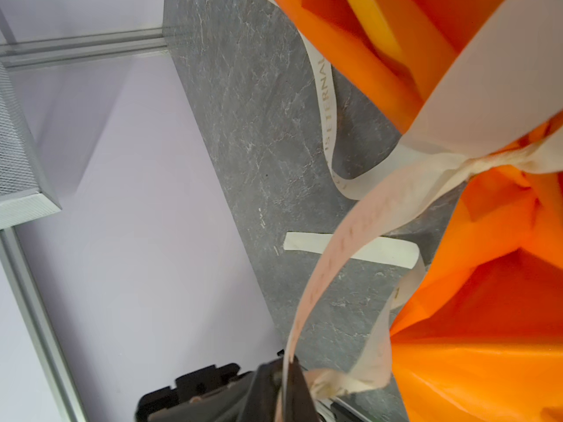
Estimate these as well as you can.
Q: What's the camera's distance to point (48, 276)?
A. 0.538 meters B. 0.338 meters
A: A
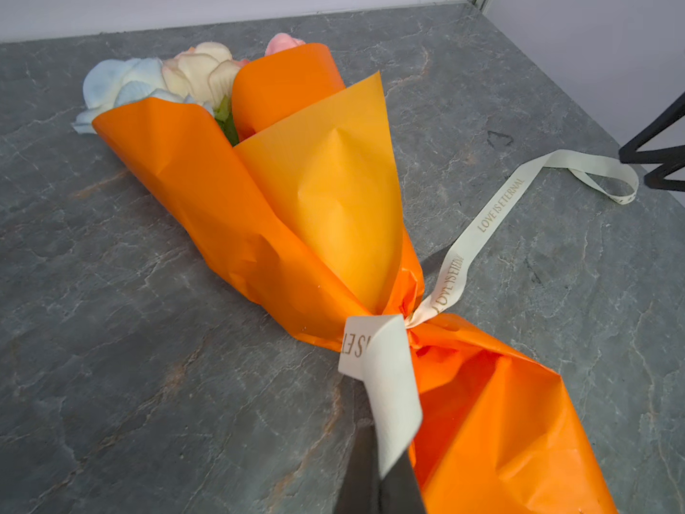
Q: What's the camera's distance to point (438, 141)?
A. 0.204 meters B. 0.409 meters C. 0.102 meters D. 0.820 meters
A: B
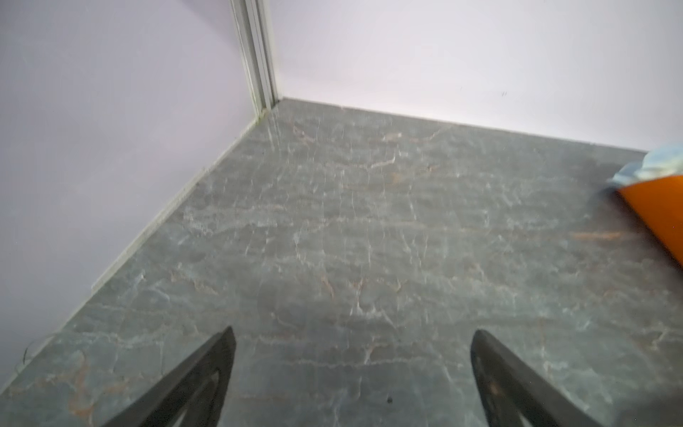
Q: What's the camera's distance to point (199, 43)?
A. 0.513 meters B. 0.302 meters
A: B
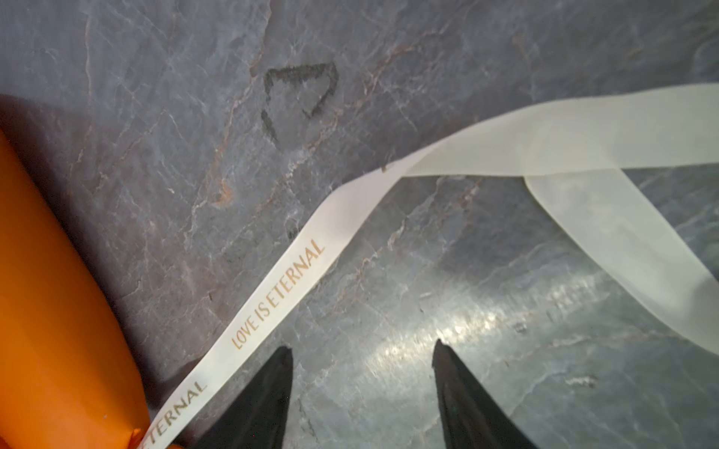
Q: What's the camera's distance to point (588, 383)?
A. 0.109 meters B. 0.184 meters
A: A
